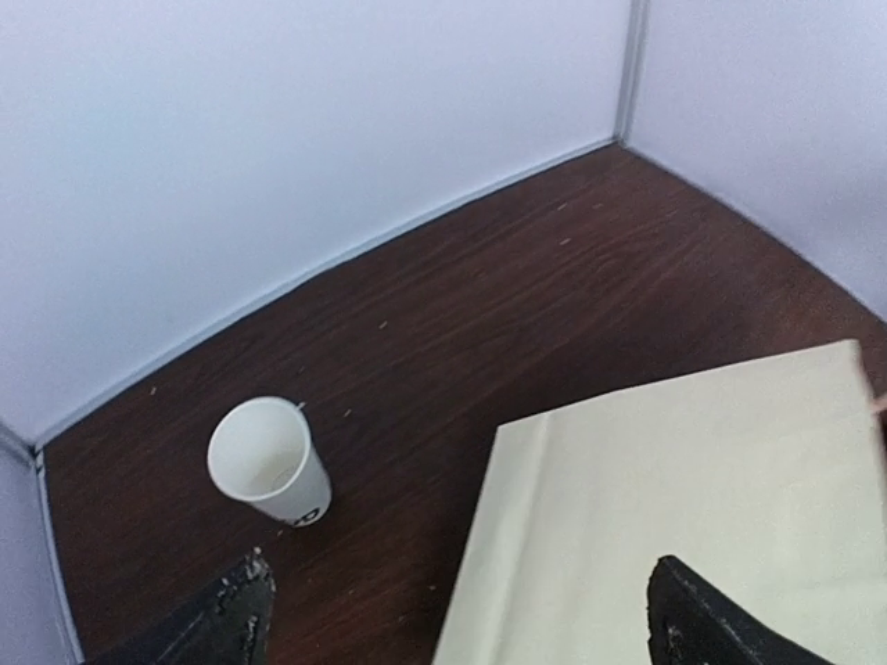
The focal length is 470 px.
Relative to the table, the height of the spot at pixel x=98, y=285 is 5 in.
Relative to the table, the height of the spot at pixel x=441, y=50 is 9 in.
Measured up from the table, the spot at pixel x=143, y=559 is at 0 in.
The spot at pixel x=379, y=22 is 12 in above the table.
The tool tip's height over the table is 12 in.
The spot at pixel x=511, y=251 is 0 in above the table.
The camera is 16 in above the table.
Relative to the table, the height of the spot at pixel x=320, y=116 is 8 in.
